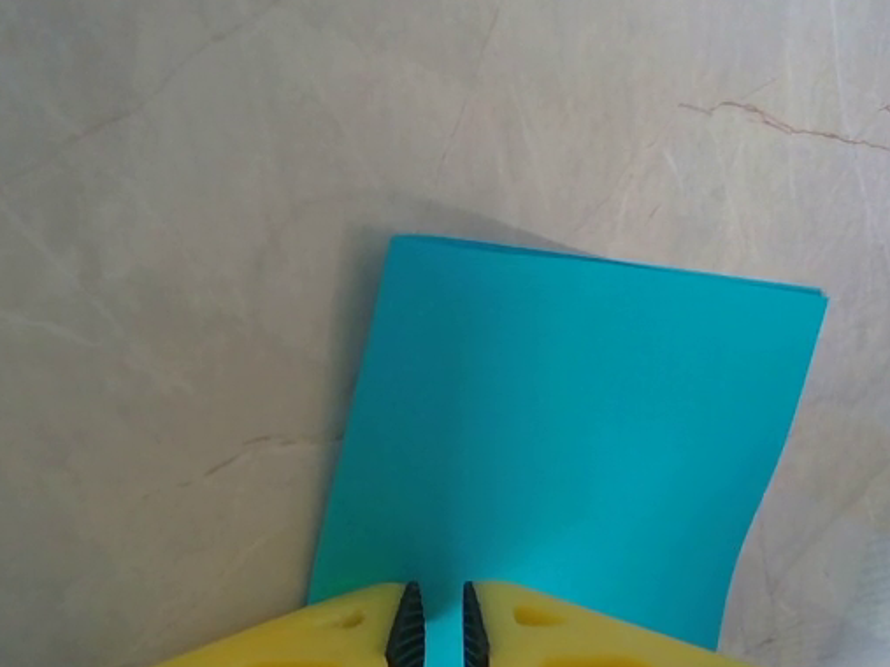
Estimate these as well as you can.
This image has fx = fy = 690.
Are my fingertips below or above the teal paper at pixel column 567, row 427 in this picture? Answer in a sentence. The fingertips appear below the teal paper at pixel column 567, row 427 in the picture.
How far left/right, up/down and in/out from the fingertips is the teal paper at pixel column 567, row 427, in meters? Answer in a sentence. Move the gripper 0.019 m to the right, 0.020 m up and 0.016 m forward.
